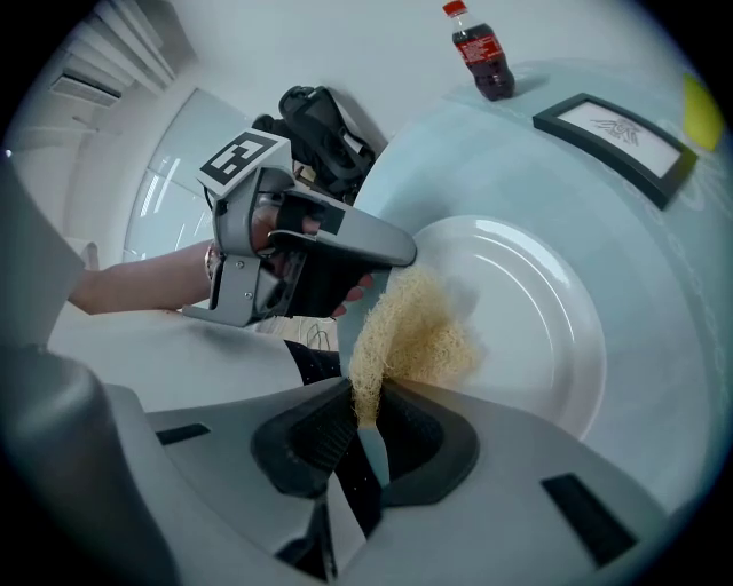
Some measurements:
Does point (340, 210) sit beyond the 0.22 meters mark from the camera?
no

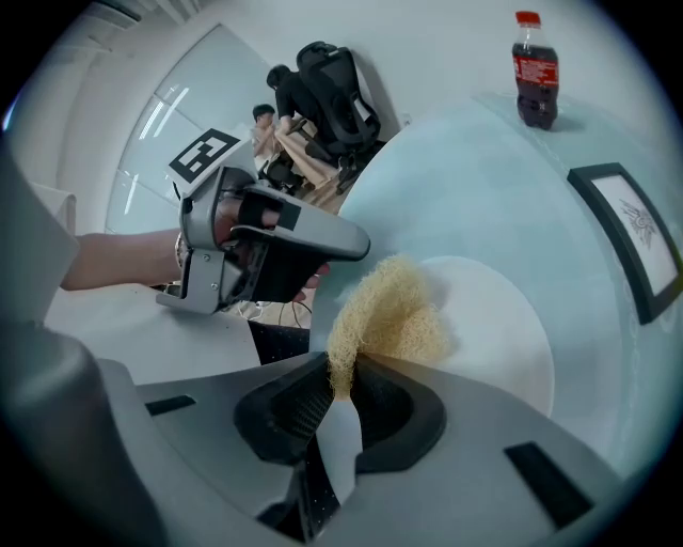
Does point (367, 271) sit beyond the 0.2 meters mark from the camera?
no

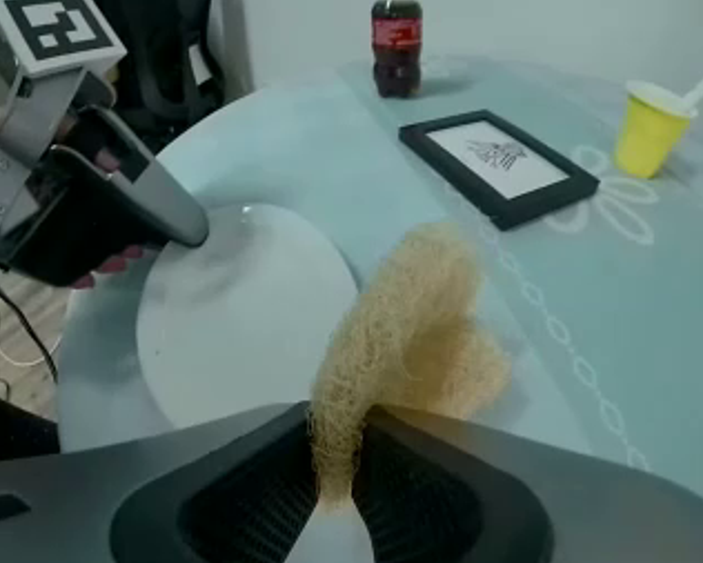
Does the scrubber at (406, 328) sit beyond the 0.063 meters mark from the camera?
yes

